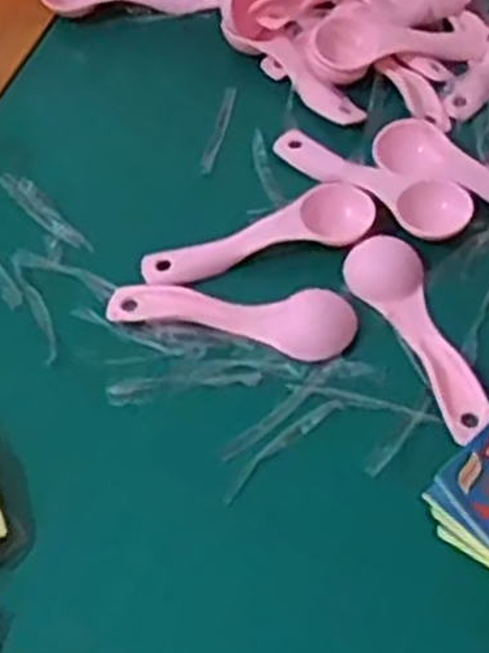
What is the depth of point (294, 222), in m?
0.462
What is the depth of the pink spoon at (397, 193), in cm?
48.7
